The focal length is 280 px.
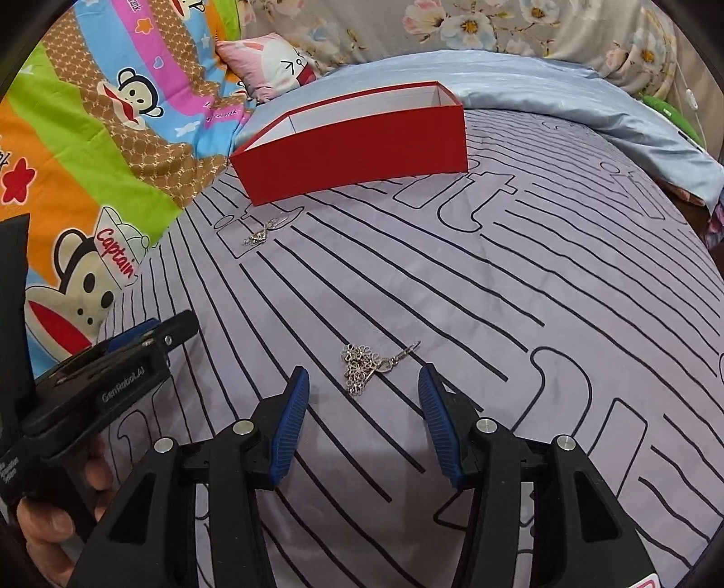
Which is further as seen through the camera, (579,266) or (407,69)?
(407,69)

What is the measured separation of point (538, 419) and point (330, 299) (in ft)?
0.43

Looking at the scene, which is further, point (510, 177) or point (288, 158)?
point (288, 158)

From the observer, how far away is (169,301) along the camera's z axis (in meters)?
0.22

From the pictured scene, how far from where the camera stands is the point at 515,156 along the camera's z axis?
22.8cm

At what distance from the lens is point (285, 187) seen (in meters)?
0.26

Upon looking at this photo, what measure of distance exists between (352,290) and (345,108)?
31.7 centimetres

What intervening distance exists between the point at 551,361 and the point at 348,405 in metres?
0.10

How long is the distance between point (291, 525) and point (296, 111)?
1.515ft

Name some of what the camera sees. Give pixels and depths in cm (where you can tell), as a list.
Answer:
- red box [353, 149]: 22.0 cm
- light blue pillow [566, 91]

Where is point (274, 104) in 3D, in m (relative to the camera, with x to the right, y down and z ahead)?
(-0.262, -0.587, 0.639)

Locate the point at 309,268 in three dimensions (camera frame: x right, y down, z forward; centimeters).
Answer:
(-3.7, -2.5, 19.2)

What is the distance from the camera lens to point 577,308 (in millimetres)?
121

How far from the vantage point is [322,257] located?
0.20 metres

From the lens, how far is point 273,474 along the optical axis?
63 millimetres

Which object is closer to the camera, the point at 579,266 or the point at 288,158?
the point at 579,266

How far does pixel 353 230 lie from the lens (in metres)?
0.21

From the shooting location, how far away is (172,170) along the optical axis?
0.41m
